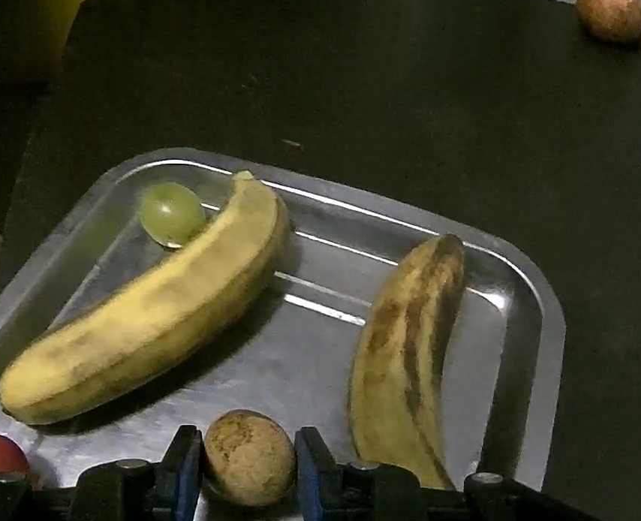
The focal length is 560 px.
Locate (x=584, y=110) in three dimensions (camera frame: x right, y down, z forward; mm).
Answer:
(176, -101, 337)

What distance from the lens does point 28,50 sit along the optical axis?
1469mm

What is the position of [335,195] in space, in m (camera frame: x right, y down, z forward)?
(0.006, -0.027, 0.238)

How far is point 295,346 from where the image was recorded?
208 mm

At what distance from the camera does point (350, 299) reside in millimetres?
223

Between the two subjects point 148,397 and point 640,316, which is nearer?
point 148,397

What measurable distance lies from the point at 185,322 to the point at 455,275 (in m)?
0.096

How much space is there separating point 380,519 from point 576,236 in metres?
0.222

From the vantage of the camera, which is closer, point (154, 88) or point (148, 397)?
point (148, 397)

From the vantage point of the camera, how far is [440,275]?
0.641 feet

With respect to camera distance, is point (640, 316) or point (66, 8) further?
point (66, 8)

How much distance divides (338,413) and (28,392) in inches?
4.14

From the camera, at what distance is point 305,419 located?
7.46 inches

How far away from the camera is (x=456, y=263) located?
0.664 feet

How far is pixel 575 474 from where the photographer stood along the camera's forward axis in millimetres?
182

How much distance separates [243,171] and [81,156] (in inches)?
4.04

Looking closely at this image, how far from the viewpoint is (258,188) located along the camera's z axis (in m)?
0.218

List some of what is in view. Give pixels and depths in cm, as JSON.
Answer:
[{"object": "darker banana", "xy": [406, 359], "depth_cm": 17.1}, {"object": "small brown round fruit", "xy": [249, 459], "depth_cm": 13.1}, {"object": "dark tabletop", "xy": [617, 239], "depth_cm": 26.1}]
